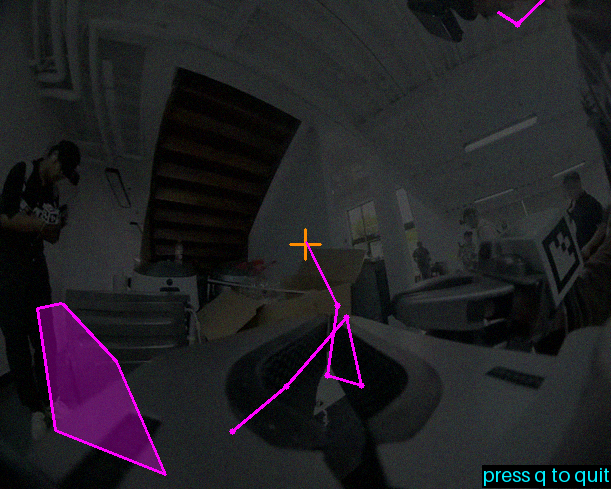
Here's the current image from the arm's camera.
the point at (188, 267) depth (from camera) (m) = 1.5
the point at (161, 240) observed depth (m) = 2.1
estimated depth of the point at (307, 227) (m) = 1.7
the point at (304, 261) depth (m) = 1.5
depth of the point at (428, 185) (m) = 3.4
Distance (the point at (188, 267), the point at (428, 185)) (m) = 4.6
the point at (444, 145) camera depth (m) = 2.2
